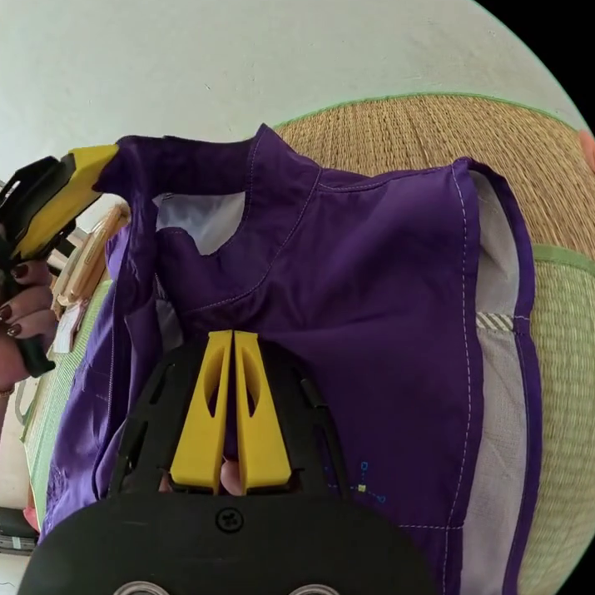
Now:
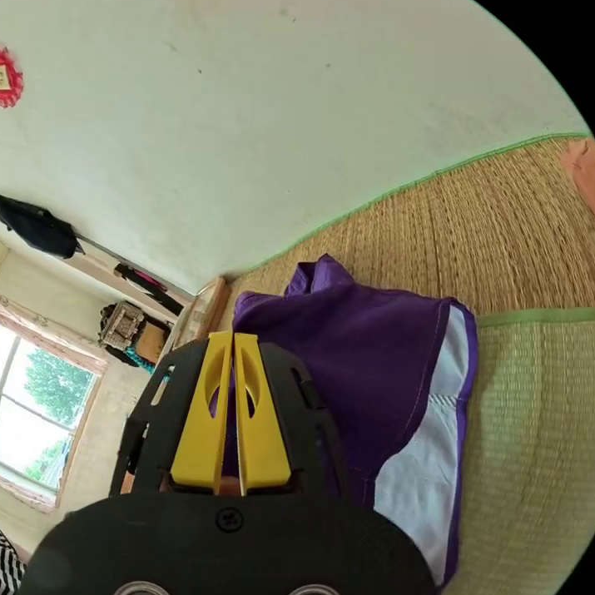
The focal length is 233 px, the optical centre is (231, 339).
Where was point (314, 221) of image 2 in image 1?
[239, 129]
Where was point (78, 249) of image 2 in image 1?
out of view
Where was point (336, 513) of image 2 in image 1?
on the gripper
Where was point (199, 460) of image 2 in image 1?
on the gripper
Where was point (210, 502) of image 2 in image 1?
on the gripper
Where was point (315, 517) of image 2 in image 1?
on the gripper
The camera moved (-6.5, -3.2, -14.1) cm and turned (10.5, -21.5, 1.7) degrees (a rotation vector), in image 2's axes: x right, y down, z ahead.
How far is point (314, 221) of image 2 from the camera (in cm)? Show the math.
Match in image 1: (239, 129)
Lens distortion: too large to triangulate
Estimated depth ≈ 48.6 cm
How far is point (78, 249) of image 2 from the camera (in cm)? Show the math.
Match in image 1: out of view, so can't triangulate
Estimated depth ≈ 107.8 cm
